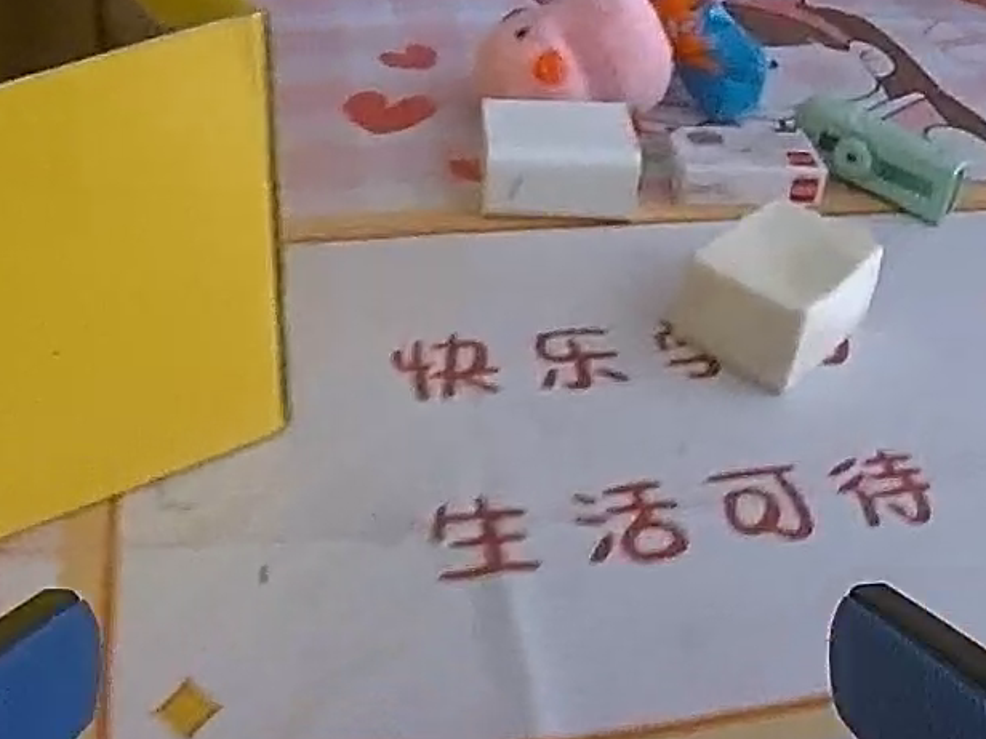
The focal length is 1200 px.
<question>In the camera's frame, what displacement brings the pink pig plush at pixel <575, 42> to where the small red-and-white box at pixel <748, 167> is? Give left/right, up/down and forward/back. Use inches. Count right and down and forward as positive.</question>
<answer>(2.3, 1.8, -0.5)</answer>
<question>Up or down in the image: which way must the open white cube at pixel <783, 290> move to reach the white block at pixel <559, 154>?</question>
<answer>up</answer>
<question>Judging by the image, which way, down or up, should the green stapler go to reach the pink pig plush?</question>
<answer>up</answer>
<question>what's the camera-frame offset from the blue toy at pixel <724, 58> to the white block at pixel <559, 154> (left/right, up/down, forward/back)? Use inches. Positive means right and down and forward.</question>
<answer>(-2.6, 1.8, -2.2)</answer>
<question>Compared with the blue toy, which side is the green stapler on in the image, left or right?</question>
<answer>right</answer>
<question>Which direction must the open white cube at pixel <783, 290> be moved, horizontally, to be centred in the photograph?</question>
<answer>left</answer>
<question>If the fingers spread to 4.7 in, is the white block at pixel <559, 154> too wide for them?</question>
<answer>no</answer>
